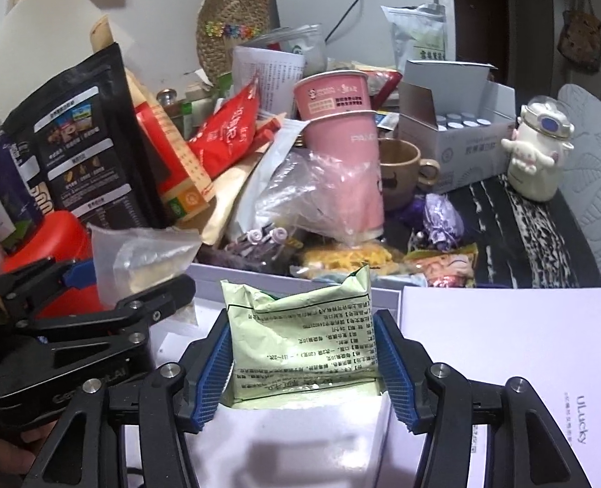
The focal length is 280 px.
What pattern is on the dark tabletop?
White streaks on black
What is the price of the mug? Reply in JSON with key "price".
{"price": "can't tell from the photo"}
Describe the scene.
A black gripper with blue pads holds a packet over an open white box. Behind it is a cluttered table with snack bags, paper cups, a mug and a jar. Part of another black gripper or arm is visible on the left.
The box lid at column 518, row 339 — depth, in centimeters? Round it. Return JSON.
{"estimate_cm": 14}
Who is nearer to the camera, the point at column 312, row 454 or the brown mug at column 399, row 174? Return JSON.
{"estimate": "point at column 312, row 454"}
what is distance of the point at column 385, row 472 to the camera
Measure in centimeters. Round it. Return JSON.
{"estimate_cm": 11}
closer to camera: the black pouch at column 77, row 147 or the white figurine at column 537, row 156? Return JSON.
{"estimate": "black pouch"}
